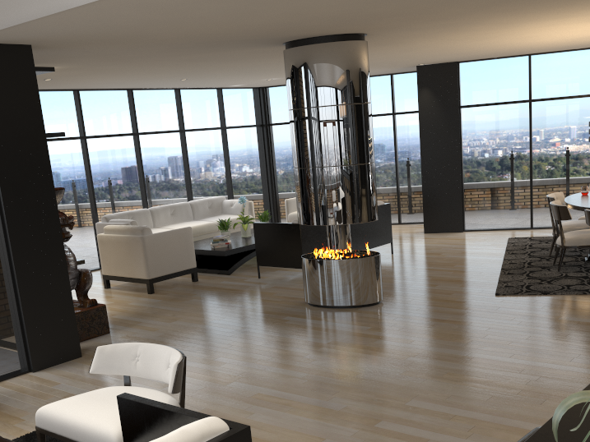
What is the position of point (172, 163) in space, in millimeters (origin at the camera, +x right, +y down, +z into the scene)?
(-2092, -960, 12676)

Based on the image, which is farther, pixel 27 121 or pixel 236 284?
pixel 236 284

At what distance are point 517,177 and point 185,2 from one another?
26.7ft

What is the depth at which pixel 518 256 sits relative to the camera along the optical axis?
9.52 m

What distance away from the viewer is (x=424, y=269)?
30.6 ft

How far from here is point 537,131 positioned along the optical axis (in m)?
11.6

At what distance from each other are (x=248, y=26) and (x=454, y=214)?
22.2 feet

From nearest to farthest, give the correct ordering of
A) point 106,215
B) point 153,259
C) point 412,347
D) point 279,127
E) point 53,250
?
point 412,347 < point 53,250 < point 153,259 < point 106,215 < point 279,127

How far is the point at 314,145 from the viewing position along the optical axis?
746 cm

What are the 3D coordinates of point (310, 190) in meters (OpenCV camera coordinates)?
(0.16, -0.31, 7.57)

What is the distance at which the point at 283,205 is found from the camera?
1450 cm

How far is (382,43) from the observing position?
8.33m

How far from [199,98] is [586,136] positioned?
650 centimetres

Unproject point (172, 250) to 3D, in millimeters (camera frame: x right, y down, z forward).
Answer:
(-1589, 395, 9485)

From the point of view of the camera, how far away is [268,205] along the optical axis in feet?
47.4

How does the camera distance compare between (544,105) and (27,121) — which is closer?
(27,121)

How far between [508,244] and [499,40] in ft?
9.74

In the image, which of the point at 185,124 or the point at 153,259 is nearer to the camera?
the point at 153,259

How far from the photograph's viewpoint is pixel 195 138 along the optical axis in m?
13.1

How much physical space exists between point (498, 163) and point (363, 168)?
5.21 metres

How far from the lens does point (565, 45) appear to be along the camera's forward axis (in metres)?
10.5

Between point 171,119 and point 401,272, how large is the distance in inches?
213

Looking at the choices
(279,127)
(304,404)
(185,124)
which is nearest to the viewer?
(304,404)
